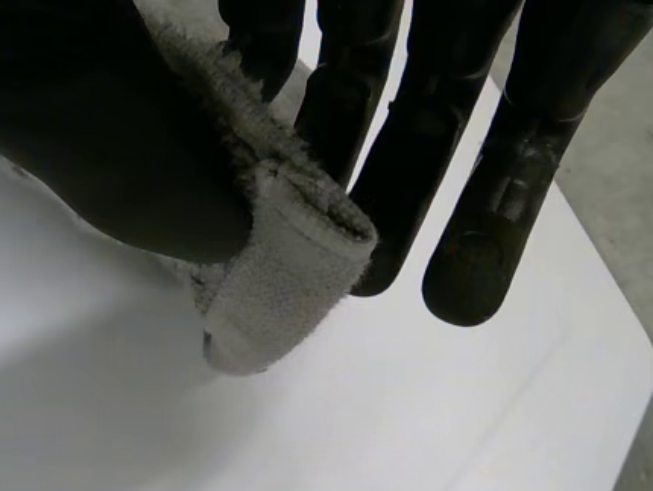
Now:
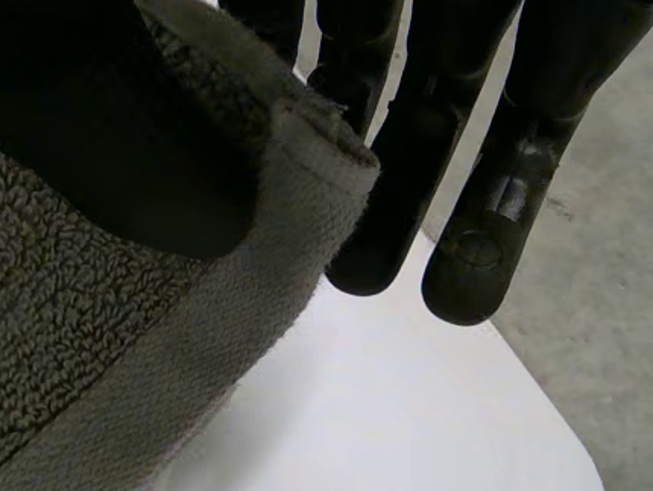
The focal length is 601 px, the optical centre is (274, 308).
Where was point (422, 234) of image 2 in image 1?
hidden
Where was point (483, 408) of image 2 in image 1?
[557, 295]
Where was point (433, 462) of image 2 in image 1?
[504, 320]
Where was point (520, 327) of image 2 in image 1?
[609, 238]
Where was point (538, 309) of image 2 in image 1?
[628, 225]
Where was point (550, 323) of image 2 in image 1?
[637, 237]
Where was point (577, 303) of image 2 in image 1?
out of view
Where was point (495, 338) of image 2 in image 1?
[587, 246]
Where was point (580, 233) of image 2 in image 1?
out of view
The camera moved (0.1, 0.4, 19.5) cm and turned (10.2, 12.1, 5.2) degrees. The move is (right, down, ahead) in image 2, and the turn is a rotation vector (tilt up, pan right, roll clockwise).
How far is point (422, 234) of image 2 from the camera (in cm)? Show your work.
Match in image 1: hidden, so can't triangulate
Depth: about 57.1 cm
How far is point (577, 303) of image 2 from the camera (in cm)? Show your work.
Match in image 1: out of view, so can't triangulate
Depth: about 53.9 cm
